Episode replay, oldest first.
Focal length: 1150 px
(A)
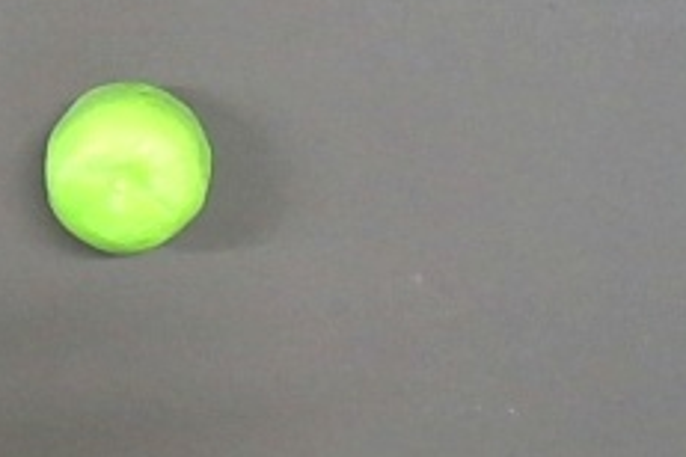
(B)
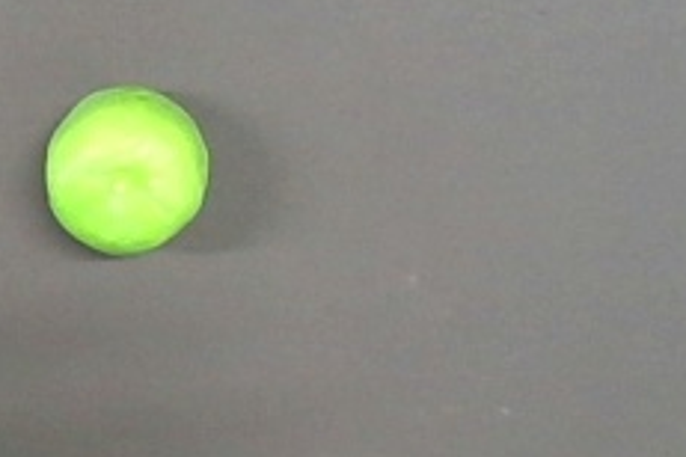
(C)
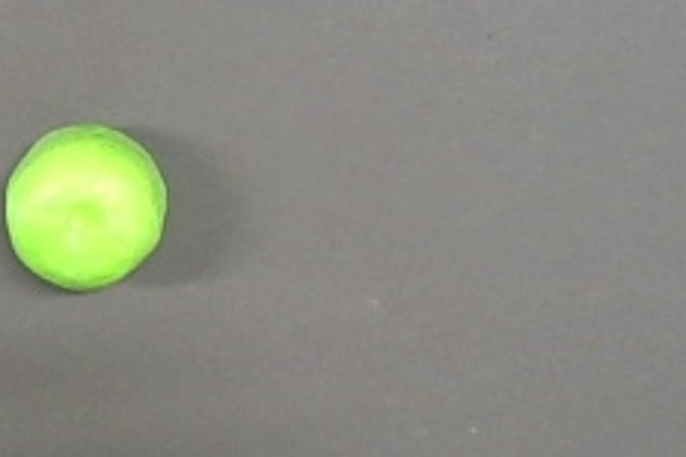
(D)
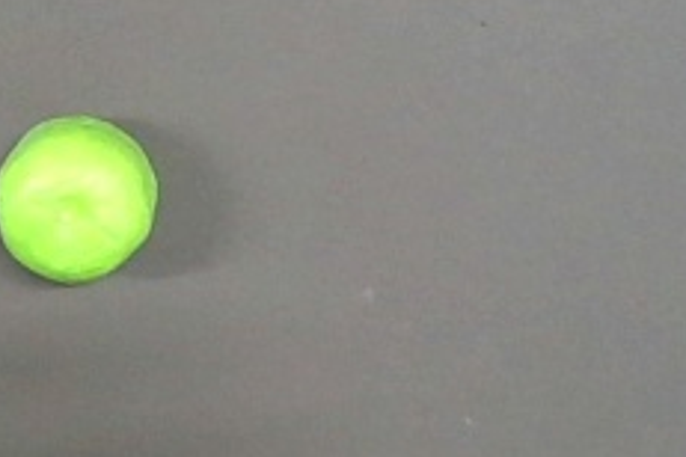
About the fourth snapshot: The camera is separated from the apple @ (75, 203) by 52 centimetres.
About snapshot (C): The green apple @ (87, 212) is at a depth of 52 centimetres.
